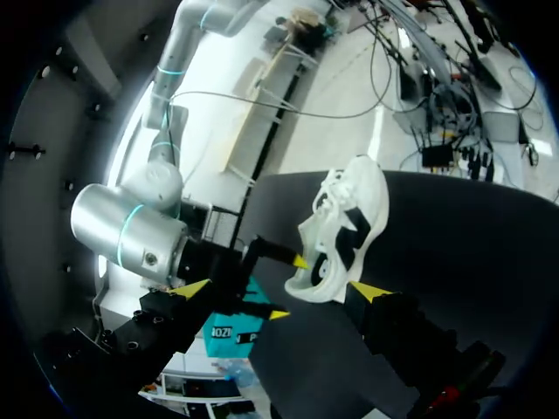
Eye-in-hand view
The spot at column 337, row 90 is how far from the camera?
Approx. 1.91 m
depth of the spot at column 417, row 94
Approx. 0.61 m
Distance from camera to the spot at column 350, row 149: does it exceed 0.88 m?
Yes
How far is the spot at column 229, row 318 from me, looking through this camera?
Approx. 0.47 m
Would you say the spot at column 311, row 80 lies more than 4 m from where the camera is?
No
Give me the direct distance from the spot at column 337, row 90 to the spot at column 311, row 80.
Approx. 1.15 m
